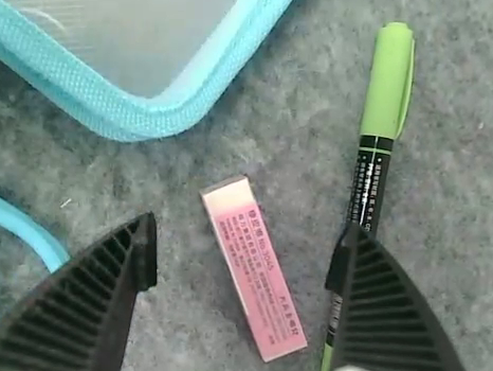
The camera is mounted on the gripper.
longest extent of the pink eraser (cm): 6.0
required jaw opening for the pink eraser (cm): 1.7
measured depth of the green marker (cm): 17.3
